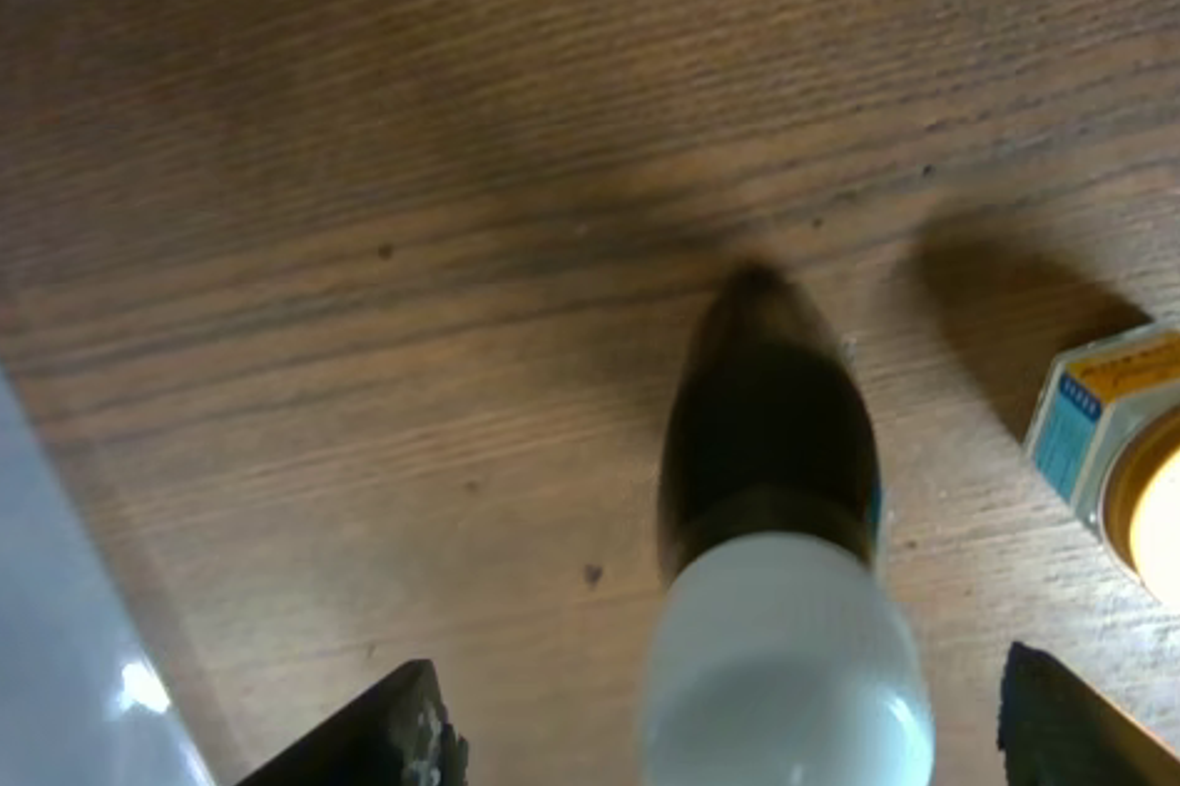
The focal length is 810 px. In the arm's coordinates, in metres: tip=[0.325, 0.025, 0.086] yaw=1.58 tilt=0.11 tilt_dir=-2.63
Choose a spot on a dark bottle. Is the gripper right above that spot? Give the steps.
Dark bottle: pixel (787, 727)
Where the gripper would land: (688, 706)
Error right in the image ≈ 0.010 m
Error up in the image ≈ 0.011 m, ignoring height (the point only appears below the landing spot because of the viewpoint)
Image right, in the arm's axes = (cos(yaw), sin(yaw)) = (cos(1.58), sin(1.58)) = (-0.009, 1.000)
Image up, in the arm's axes = (-sin(yaw), cos(yaw)) = (-1.000, -0.009)
Move = error right × image right + error up × image up = 0.010 × (-0.009, 1.000) + 0.011 × (-1.000, -0.009) = (-0.011, 0.010) m
Goal = tip + move = (0.325, 0.025) + (-0.011, 0.010) = (0.314, 0.035) m
Length of the move = √((-0.011)² + 0.010²) = 0.015 m
Lined up (within 0.02 m)? 0.015 < 0.02, so yes
